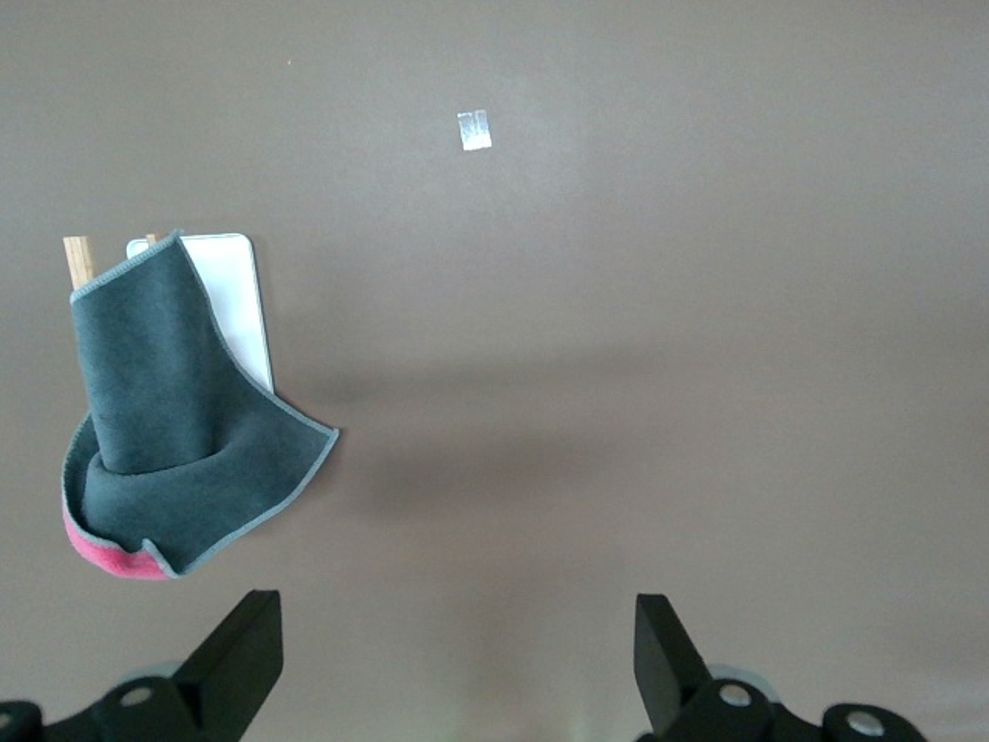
**Question:** From the fingertips, how far forward (along the gripper axis) is the cloth at column 187, row 455, in cm?
**Answer:** 29.4 cm

**Question:** Tell me if the cloth at column 187, row 455 is further right than the fingers.
**Answer:** Nope

